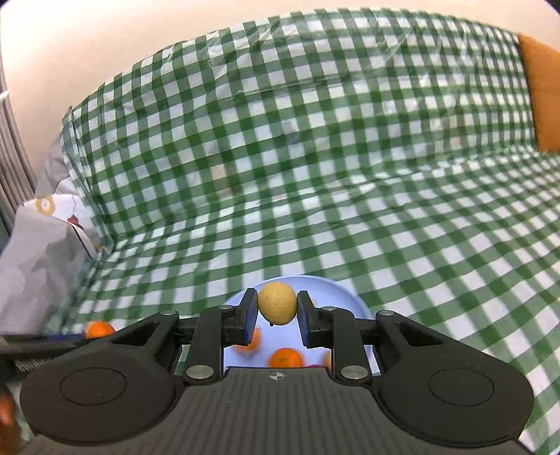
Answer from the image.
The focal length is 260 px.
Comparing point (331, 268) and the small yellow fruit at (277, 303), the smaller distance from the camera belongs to the small yellow fruit at (277, 303).
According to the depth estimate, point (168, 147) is 53.6 cm from the camera.
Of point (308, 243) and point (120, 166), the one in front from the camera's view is point (308, 243).
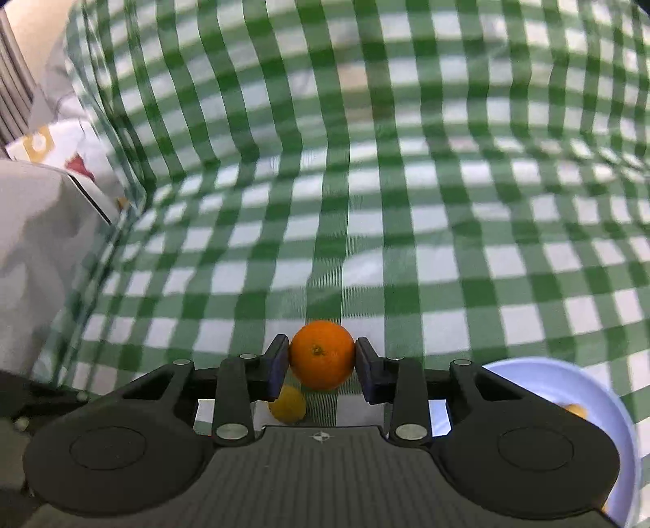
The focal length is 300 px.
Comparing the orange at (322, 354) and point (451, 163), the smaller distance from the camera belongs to the orange at (322, 354).
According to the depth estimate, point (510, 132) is 30.7 cm from the camera.
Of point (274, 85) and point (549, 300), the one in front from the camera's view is point (549, 300).
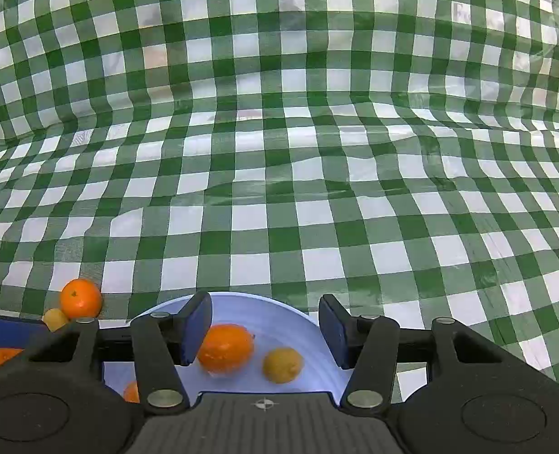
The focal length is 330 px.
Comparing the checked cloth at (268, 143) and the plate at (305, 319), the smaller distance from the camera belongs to the plate.
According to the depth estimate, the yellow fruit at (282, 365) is 21.4 cm from the camera.
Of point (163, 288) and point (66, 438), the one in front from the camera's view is point (66, 438).
